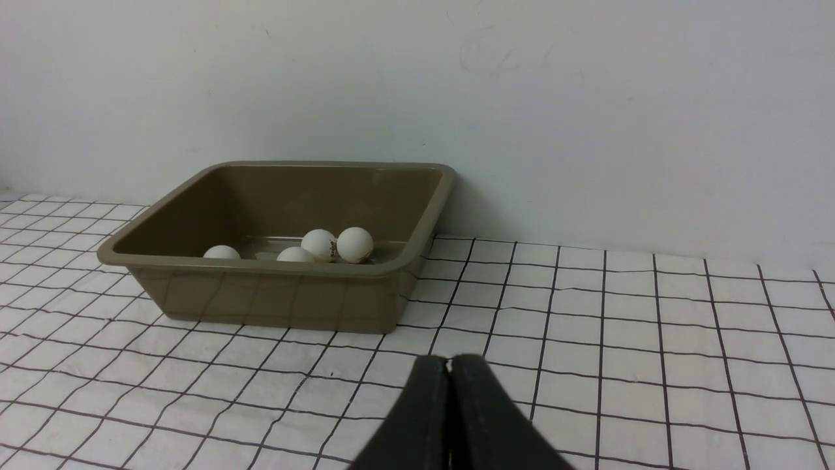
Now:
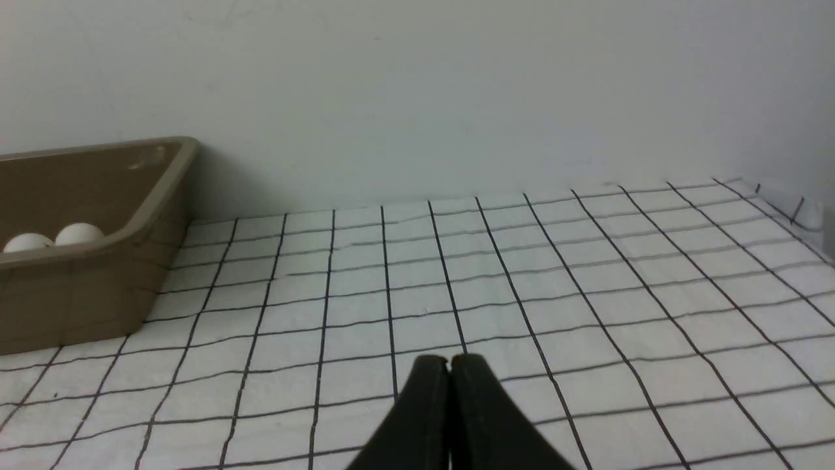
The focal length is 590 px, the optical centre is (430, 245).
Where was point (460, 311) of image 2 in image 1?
[670, 387]
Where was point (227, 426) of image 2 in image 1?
hidden
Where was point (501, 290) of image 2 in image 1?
[715, 375]
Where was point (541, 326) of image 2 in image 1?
[751, 425]
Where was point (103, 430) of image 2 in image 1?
[364, 416]
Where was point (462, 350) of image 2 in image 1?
[665, 429]
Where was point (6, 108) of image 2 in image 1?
[315, 124]
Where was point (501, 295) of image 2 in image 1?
[714, 380]
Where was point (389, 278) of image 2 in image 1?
[604, 333]
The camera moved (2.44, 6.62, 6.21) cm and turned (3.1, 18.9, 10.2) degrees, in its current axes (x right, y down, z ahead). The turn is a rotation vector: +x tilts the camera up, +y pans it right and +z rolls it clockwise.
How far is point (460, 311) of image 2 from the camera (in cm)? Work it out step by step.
Same point in image 1: (670, 387)
Lens distortion: small
Without the rotation = (670, 387) rotated by (-3.1, -18.9, -10.2) degrees = (488, 383)
Disparity in y = 383 - 311 = 72 px
Pixels from centre = 383 - 245 = 138 px
Depth = (focal length * move down - pixels from centre * move ahead) / disparity = (590 * 6.62 - 138 * 6.21) / 72 = (3905.8 - 856.98) / 72 = 3048.82 / 72 = 42.3 cm
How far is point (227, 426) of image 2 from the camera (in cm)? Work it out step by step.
Same point in image 1: hidden, so can't triangulate
Estimated depth: about 34.7 cm
